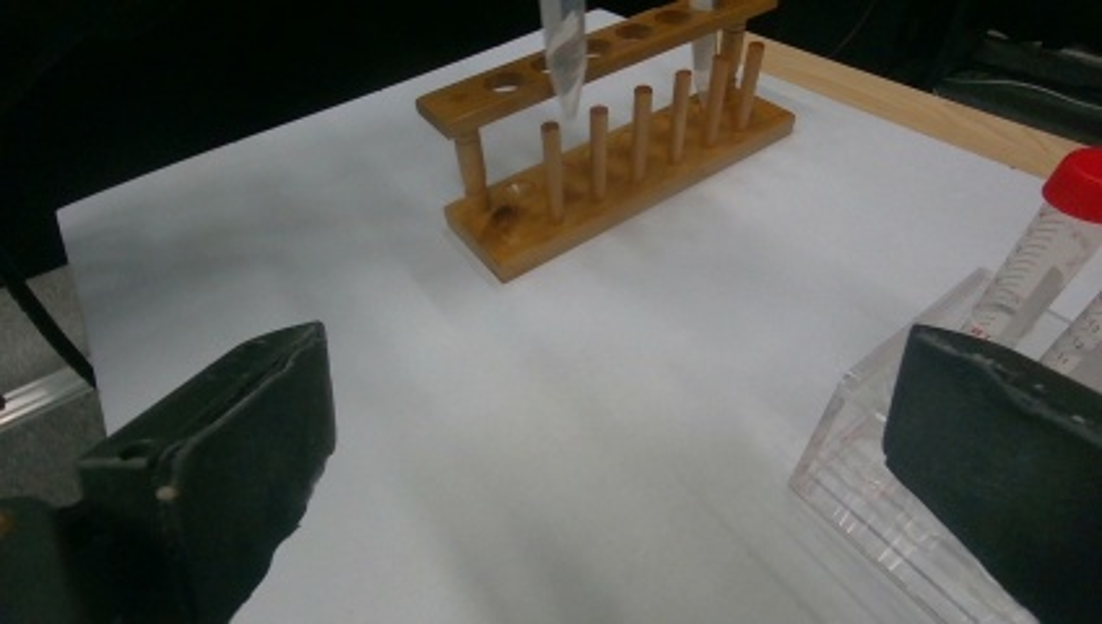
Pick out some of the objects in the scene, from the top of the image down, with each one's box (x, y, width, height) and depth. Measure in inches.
1. wooden test tube rack: [416, 0, 379, 281]; 12.7 in
2. clear plastic conical tube: [689, 0, 31, 101]; 13.9 in
3. plastic tube with red cap: [962, 148, 140, 198]; 6.0 in
4. clear plastic conical tube: [1040, 294, 62, 99]; 5.6 in

